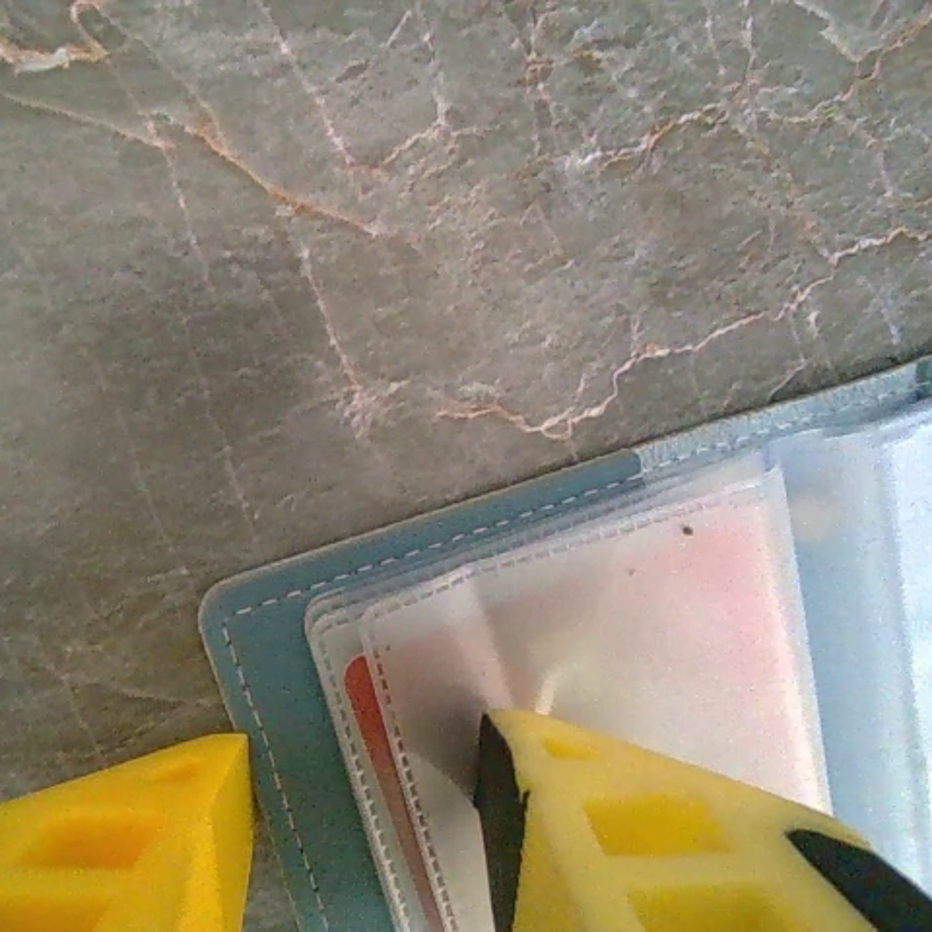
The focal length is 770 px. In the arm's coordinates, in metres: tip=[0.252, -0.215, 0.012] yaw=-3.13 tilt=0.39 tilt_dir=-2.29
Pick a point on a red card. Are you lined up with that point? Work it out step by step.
Red card: pixel (364, 709)
Going straight down, the gripper lands at: (365, 747)
Error right in the image ≈ -0.001 m
Error up in the image ≈ 0.005 m
Image right, in the arm's axes = (cos(yaw), sin(yaw)) = (cos(-3.13), sin(-3.13)) = (-1.000, -0.012)
Image up, in the arm's axes = (-sin(yaw), cos(yaw)) = (0.012, -1.000)
Move = error right × image right + error up × image up = -0.001 × (-1.000, -0.012) + 0.005 × (0.012, -1.000) = (0.001, -0.005) m
Goal = tip + move = (0.252, -0.215) + (0.001, -0.005) = (0.253, -0.220) m
Length of the move = √(0.001² + (-0.005)²) = 0.005 m
Lined up (within 0.02 m)? 0.005 < 0.02, so yes
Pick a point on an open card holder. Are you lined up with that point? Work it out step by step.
Open card holder: pixel (257, 651)
Going straight down, the gripper lands at: (365, 747)
Error right in the image ≈ -0.013 m
Error up in the image ≈ 0.013 m
Image right, in the arm's axes = (cos(yaw), sin(yaw)) = (cos(-3.13), sin(-3.13)) = (-1.000, -0.012)
Image up, in the arm's axes = (-sin(yaw), cos(yaw)) = (0.012, -1.000)
Move = error right × image right + error up × image up = -0.013 × (-1.000, -0.012) + 0.013 × (0.012, -1.000) = (0.013, -0.013) m
Goal = tip + move = (0.252, -0.215) + (0.013, -0.013) = (0.265, -0.228) m
Length of the move = √(0.013² + (-0.013)²) = 0.018 m
Lined up (within 0.02 m)? 0.018 < 0.02, so yes
